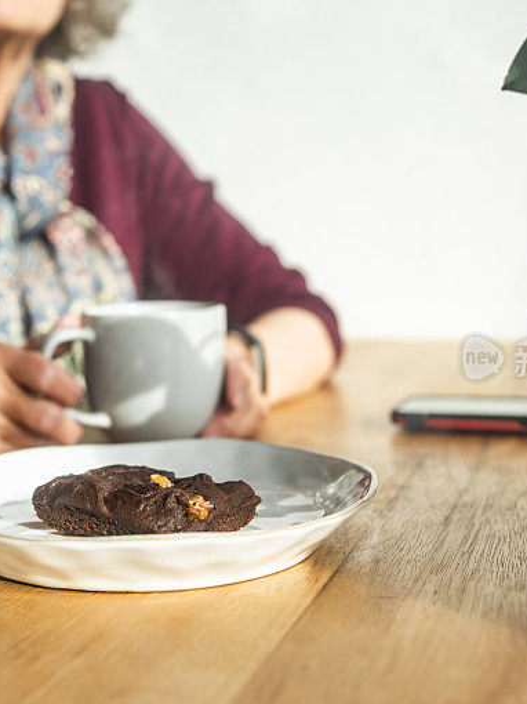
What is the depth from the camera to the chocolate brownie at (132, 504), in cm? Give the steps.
Opposite edges: (31, 499), (261, 499)
Actual size across the view ≈ 9.1 cm
Size in the image = 261 − 31 = 230 px
Focal length ≈ 870 px
Depth = focal length × actual size / size in the image = 870 × 9.1 / 230 = 34.4 cm
